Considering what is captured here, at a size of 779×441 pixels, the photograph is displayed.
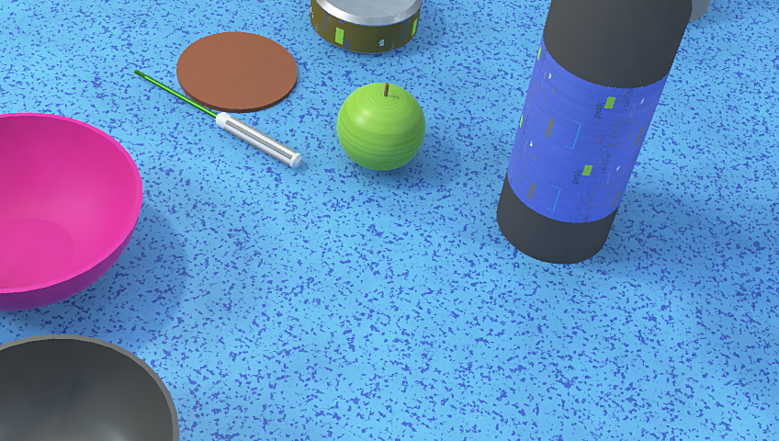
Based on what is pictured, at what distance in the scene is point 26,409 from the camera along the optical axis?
1.964 feet

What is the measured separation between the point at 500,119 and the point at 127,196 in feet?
0.930

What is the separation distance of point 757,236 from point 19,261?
483 millimetres

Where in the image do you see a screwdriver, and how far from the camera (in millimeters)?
[240,130], 769 millimeters

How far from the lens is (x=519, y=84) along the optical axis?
85.1 centimetres

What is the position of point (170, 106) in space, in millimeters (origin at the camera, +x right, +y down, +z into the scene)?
(-154, -81, 792)

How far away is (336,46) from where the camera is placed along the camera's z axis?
851 mm

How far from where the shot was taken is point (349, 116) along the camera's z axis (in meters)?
0.740

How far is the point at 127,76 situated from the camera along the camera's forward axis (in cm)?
80.8

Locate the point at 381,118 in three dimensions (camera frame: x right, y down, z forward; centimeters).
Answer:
(-0.5, -6.6, 73.1)

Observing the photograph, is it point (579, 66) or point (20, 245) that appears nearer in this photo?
point (579, 66)

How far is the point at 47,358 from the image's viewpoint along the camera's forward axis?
0.595m

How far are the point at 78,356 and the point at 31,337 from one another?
26mm

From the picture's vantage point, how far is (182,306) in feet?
2.211

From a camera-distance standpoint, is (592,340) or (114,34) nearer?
(592,340)

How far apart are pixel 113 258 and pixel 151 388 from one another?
89 millimetres

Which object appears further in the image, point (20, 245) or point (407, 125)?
point (407, 125)

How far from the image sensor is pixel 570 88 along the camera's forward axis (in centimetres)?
63.2
